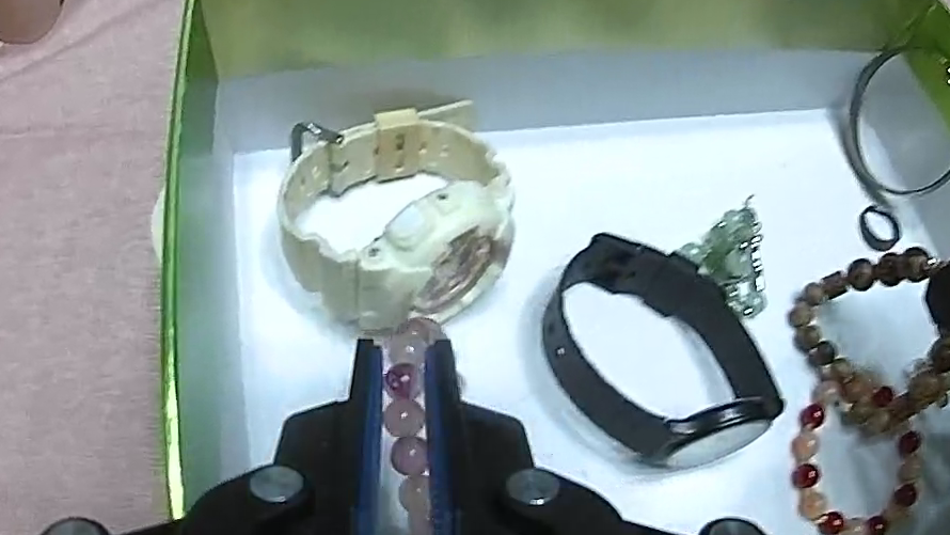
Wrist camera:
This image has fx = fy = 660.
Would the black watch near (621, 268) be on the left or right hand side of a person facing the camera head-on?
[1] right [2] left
2
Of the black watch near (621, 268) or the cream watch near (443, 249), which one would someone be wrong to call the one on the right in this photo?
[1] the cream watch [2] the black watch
1
